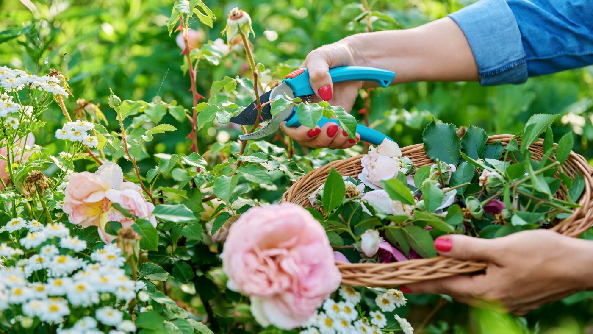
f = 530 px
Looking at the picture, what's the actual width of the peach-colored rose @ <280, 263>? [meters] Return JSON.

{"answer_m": 0.105}

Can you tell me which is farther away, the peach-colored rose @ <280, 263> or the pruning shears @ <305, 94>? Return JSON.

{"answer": "pruning shears"}

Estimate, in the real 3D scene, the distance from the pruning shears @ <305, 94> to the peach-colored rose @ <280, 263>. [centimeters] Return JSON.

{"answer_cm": 28.8}

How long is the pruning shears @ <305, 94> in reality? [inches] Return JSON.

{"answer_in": 8.2}

